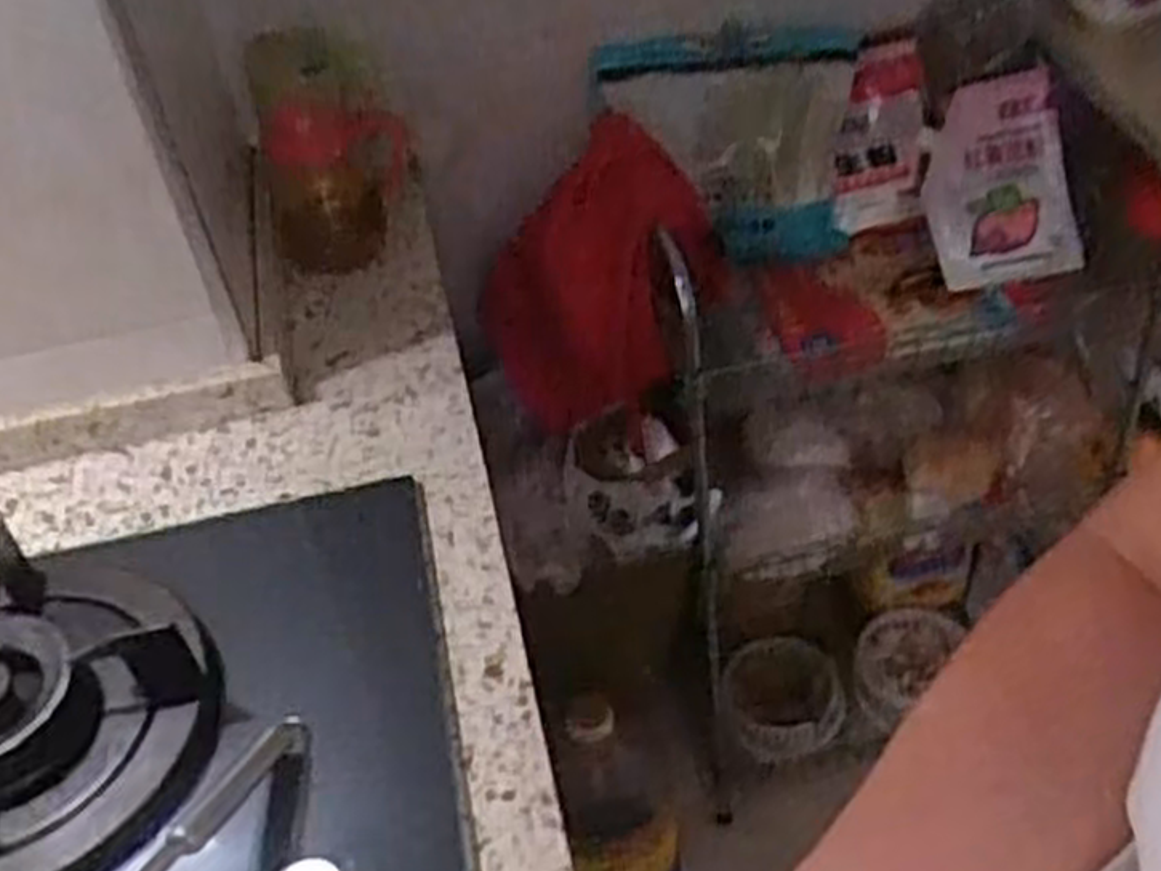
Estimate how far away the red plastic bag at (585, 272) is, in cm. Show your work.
Edges: (686, 175), (518, 401)
Real span ≈ 28.4 cm
Span in pixels = √((686 - 518)² + (401 - 175)²) = 282 px
Focal length ≈ 1270 px
Depth = focal length × real span / span in pixels = 1270 × 28.4 / 282 = 127.9 cm
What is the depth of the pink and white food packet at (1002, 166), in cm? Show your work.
Edges: (975, 81), (1013, 283)
Real span ≈ 20.3 cm
Span in pixels = √((1013 - 975)² + (283 - 81)²) = 206 px
Depth = focal length × real span / span in pixels = 1270 × 20.3 / 206 = 125.2 cm
